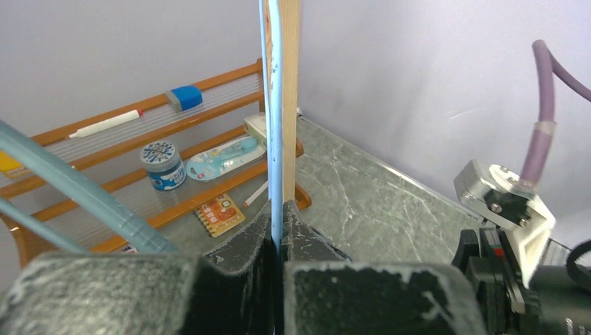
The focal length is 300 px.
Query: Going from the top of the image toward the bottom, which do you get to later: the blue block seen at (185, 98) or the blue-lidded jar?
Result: the blue-lidded jar
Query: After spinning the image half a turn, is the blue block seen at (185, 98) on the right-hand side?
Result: yes
